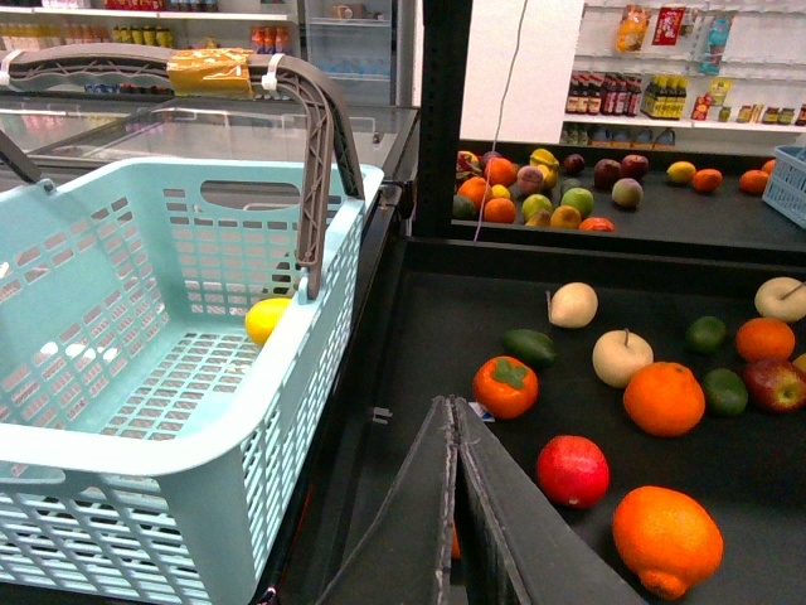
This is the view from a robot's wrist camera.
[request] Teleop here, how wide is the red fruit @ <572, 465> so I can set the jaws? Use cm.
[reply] 7.6 cm
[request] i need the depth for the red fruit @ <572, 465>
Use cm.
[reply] 54.1 cm
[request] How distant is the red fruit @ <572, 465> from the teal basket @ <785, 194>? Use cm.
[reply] 130.4 cm
